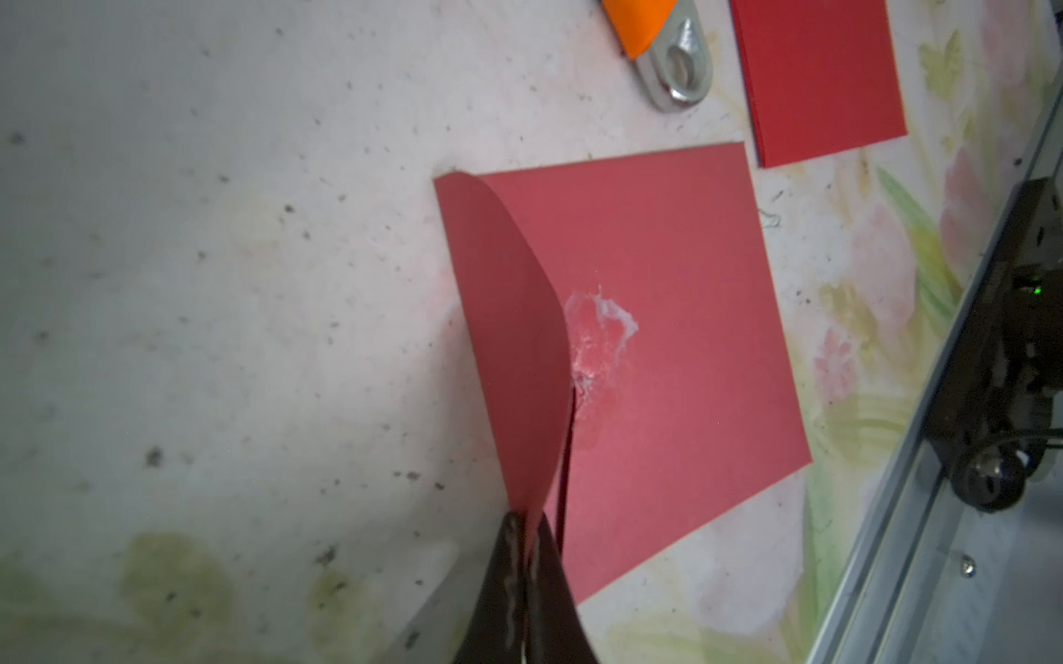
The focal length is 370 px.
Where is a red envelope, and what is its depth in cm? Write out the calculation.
Pixel: (610, 259)
Edges: (588, 162), (675, 540)
Apparent size = √((675 - 588)² + (540 - 162)²) = 388 px
True size ≈ 11.4 cm
Depth = focal length · true size / apparent size = 370 · 11.4 / 388 = 10.9 cm
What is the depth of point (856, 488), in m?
0.165
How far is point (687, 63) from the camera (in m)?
0.111
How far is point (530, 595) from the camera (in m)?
0.071
